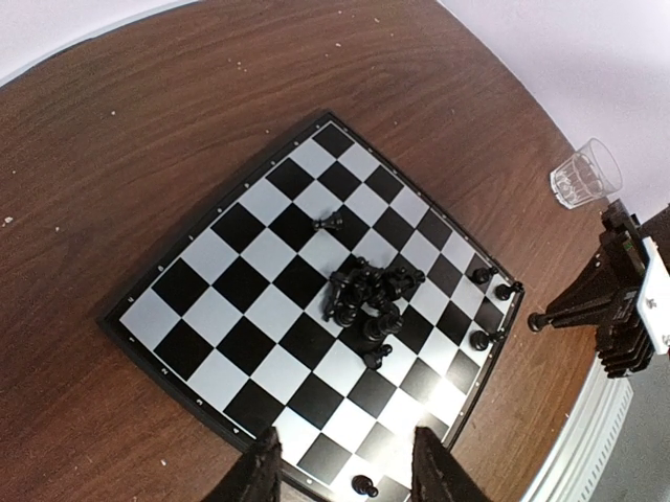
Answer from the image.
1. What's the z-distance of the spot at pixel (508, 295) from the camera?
33.0 cm
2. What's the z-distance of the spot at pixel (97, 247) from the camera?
23.0 cm
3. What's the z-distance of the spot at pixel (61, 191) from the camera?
22.9 cm
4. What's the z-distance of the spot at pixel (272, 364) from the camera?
23.9 cm
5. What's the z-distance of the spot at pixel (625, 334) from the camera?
14.3 cm
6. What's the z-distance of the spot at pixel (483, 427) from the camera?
29.9 cm
